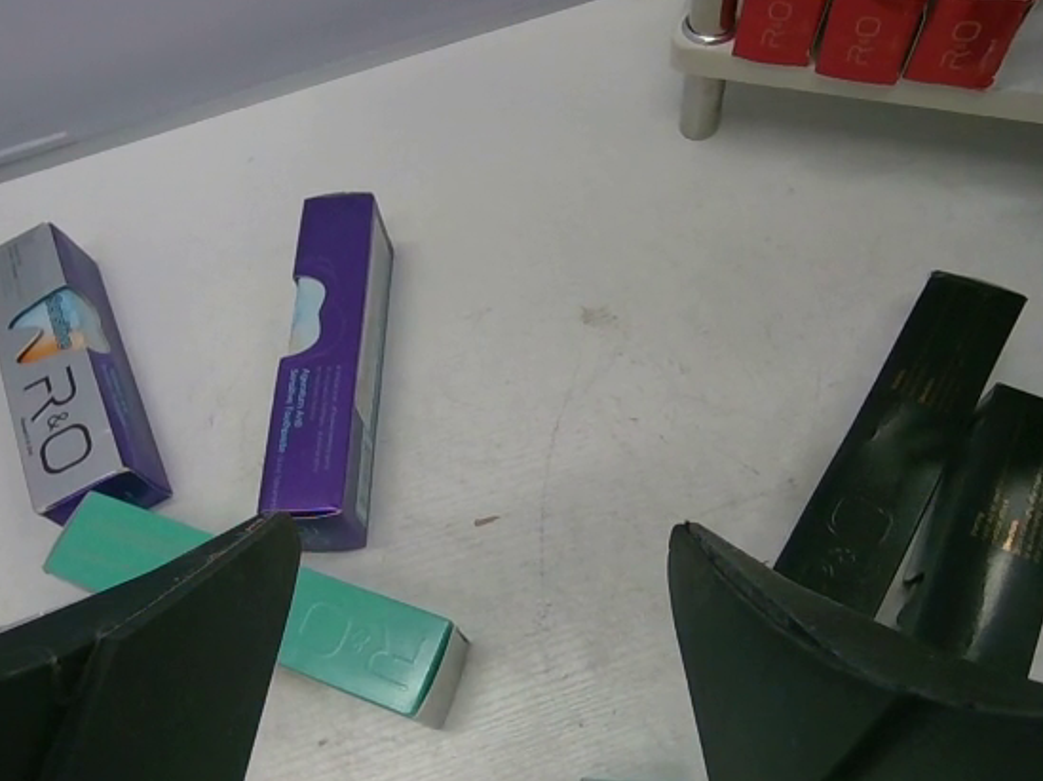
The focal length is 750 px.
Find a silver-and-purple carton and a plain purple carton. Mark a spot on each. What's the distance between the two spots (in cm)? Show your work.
Silver-and-purple carton: at (80, 422), depth ~ 36.8 cm
Plain purple carton: at (329, 375), depth ~ 35.4 cm
Offset across the image ~ 12.9 cm
Depth offset = 36.8 - 35.4 = 1.4 cm
Distance = sqrt(offset across the image**2 + depth offset**2) = sqrt(12.9**2 + 1.4**2) = 13.0 cm
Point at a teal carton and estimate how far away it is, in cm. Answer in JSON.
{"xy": [398, 656], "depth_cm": 29.1}
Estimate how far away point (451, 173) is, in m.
0.468
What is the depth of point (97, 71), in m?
0.521
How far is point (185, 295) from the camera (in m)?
0.451
